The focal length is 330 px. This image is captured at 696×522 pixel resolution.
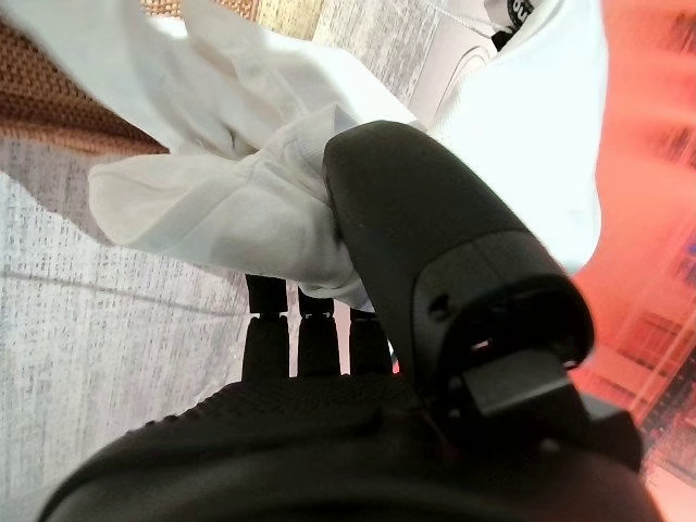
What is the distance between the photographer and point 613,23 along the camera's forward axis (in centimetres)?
201.0

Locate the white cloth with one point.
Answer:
[238,207]
